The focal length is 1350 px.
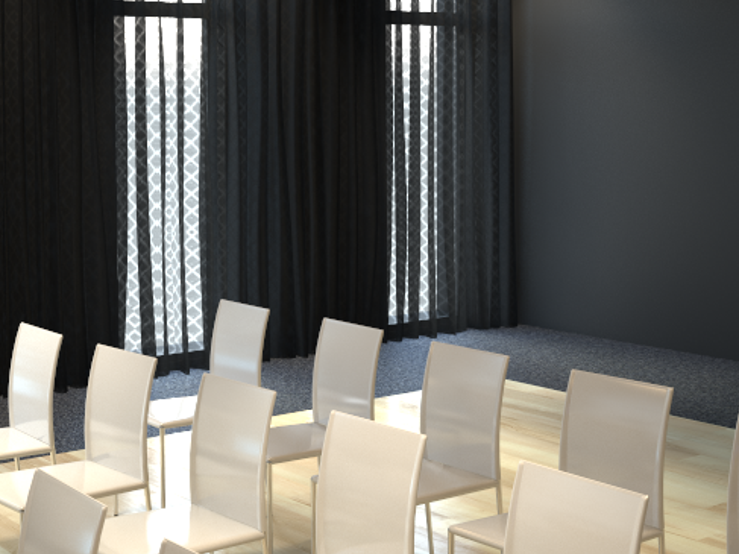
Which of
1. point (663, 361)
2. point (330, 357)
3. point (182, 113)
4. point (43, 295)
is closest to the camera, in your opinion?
point (330, 357)

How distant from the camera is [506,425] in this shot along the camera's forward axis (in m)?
7.33

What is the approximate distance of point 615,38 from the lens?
9664 millimetres

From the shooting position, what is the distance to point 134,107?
26.4ft

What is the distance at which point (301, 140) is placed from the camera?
8873 millimetres

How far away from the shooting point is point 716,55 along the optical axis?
29.7ft

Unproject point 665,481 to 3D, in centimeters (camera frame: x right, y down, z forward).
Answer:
(132, 91, 631)

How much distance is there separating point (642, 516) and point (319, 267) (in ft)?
20.3

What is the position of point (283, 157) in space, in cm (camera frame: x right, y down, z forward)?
(-57, -79, 881)

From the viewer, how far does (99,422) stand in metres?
4.69

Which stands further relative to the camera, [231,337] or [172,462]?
[172,462]

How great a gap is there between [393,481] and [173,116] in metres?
5.17

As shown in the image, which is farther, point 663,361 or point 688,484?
point 663,361

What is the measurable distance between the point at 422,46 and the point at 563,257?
1926 mm

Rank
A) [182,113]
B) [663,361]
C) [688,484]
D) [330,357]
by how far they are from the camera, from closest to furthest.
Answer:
[330,357], [688,484], [182,113], [663,361]

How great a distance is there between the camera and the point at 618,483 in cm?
422

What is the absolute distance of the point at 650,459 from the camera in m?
4.13

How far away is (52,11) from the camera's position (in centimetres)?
761

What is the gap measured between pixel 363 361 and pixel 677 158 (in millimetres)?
4865

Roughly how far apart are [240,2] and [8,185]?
6.38 ft

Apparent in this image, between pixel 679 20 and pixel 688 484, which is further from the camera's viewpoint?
pixel 679 20

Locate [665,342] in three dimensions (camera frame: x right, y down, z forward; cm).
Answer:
(202, 44, 960)

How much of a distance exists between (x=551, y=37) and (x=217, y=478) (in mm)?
6665
